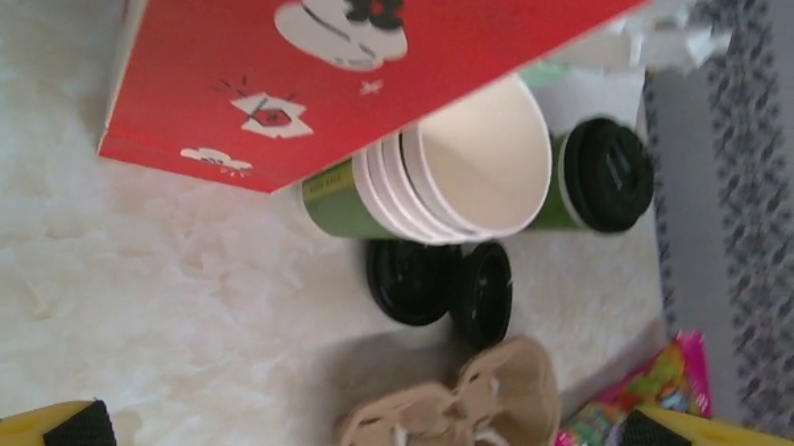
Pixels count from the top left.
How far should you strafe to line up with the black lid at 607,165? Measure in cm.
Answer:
Right by 16.7 centimeters
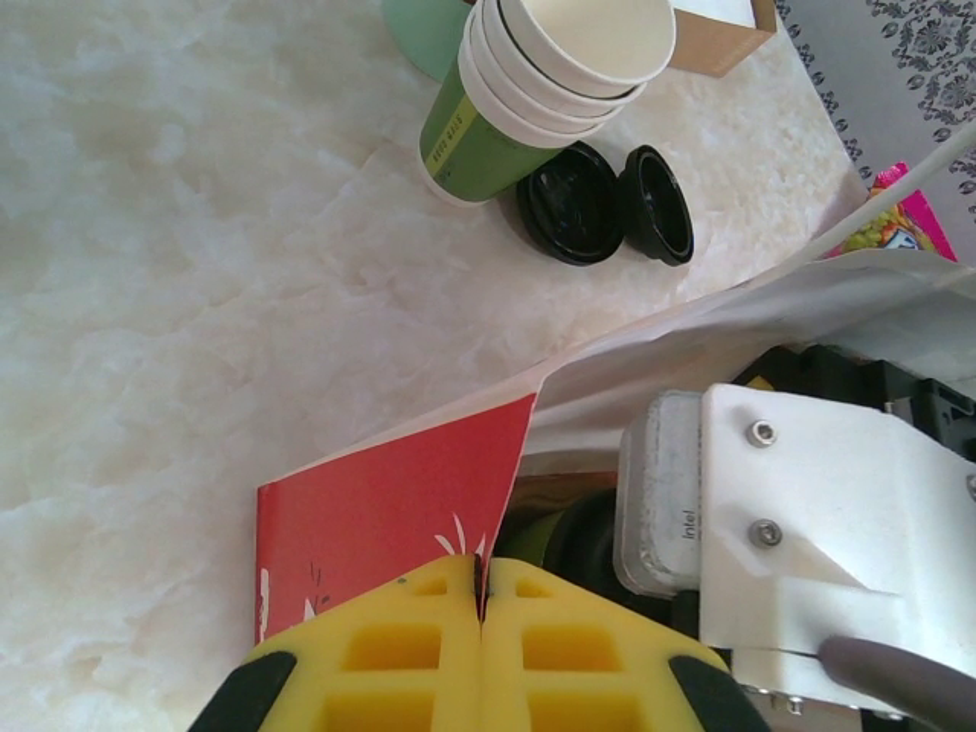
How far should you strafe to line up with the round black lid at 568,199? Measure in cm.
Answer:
Right by 6.0 centimeters
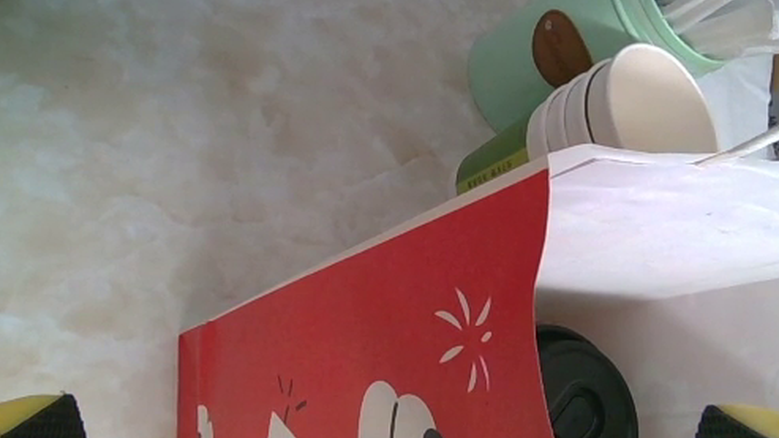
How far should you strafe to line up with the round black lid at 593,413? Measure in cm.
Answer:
Right by 9.5 centimeters
